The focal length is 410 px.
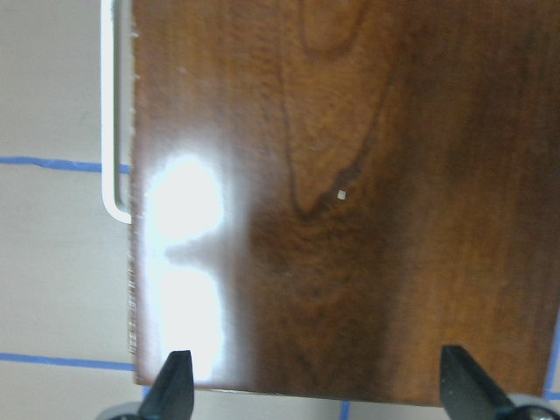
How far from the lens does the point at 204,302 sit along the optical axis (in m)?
0.25

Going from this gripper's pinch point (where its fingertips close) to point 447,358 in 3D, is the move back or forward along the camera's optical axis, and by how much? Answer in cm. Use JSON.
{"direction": "back", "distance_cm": 2.2}

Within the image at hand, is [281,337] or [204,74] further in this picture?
[281,337]

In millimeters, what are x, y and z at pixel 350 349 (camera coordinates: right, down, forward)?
(43, 86, 254)

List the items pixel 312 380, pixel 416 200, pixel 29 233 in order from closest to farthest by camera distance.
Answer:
pixel 416 200 < pixel 312 380 < pixel 29 233

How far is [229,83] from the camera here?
0.725ft

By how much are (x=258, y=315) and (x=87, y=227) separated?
294mm

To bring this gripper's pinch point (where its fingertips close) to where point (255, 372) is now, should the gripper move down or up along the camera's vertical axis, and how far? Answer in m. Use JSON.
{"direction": "down", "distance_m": 0.044}

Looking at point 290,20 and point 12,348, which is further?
point 12,348

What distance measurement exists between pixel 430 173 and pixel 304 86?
8.7cm

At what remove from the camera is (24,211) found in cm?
45.1

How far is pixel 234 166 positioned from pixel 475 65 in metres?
0.14

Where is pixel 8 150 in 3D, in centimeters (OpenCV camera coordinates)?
(-29.7, -6.6, 43.9)

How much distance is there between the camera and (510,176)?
0.23 meters

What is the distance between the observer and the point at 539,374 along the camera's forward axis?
0.847ft

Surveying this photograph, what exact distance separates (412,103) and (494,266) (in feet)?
0.36

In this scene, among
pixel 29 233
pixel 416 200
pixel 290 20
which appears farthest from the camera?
pixel 29 233

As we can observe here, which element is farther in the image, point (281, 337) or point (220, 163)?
point (281, 337)

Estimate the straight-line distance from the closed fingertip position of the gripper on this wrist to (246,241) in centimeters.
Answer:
9.4

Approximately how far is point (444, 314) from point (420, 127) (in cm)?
11.5

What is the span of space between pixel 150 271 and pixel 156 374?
0.224 feet

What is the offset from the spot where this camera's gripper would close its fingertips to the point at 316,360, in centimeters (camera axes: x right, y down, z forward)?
(0.9, 3.7, 9.5)

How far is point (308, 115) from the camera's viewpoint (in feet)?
0.74

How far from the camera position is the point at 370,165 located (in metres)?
0.23

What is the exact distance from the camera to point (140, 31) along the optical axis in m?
0.21

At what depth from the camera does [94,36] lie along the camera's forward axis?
0.42 metres

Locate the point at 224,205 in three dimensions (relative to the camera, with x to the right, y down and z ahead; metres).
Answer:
(-0.033, -0.004, 0.234)
